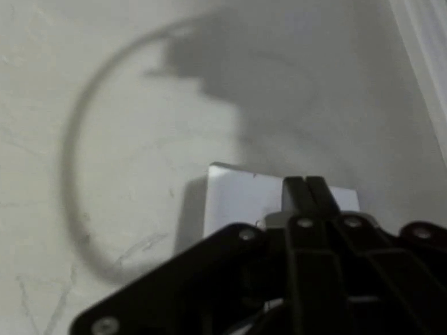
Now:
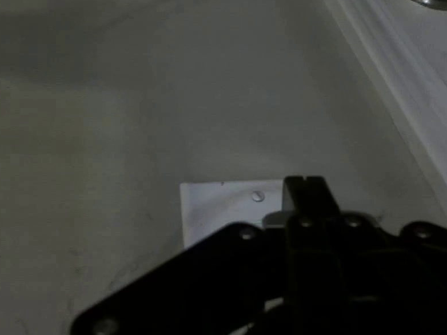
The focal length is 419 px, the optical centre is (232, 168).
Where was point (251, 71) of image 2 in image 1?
[302, 57]
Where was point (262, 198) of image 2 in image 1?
hidden
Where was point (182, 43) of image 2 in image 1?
[235, 11]
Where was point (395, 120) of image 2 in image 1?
[442, 144]
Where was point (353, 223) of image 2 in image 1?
on the gripper
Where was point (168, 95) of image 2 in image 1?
[212, 65]
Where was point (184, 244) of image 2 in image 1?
[203, 231]
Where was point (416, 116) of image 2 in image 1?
out of view
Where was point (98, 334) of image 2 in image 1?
on the gripper
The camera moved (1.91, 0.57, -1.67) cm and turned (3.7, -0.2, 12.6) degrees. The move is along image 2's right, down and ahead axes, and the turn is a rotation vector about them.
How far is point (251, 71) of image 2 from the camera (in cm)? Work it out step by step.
In image 1: (302, 57)
Lens distortion: small
With the camera's turn undone = (302, 57) rotated by (-3.7, 0.2, -12.6) degrees = (280, 73)
Disparity in x = 280 - 251 = 29 px
Pixels from centre = 280 - 232 = 48 px
Depth = (focal length · move right - pixels from centre · move ahead) / disparity = (419 · 1.91 - 48 · (-1.67)) / 29 = (800.29 - (-80.16)) / 29 = 880.45 / 29 = 30.4 cm
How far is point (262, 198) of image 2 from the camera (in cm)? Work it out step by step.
In image 1: hidden, so can't triangulate
Estimated depth ≈ 22.7 cm
